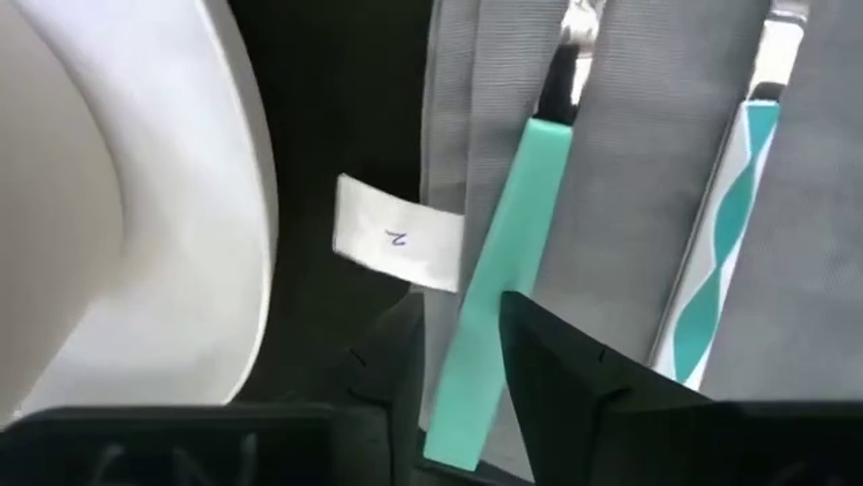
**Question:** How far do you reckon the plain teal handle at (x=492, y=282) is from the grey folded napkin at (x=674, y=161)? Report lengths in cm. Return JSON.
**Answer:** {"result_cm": 5.3}

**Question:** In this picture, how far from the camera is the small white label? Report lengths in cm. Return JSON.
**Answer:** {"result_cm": 12.1}

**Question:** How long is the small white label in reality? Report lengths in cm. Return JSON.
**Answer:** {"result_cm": 3.6}

